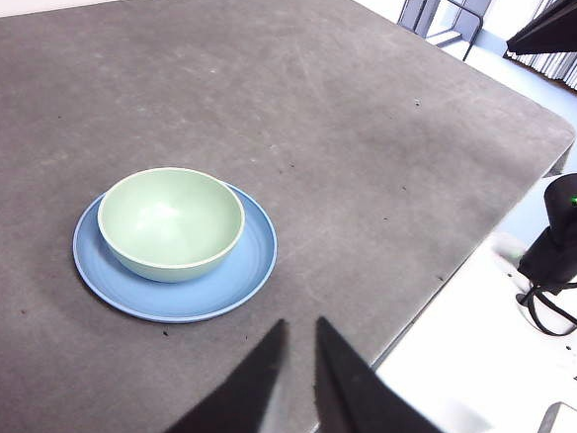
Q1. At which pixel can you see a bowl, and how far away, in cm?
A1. (172, 224), 51.0 cm

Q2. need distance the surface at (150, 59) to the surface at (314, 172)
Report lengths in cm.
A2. 34.8

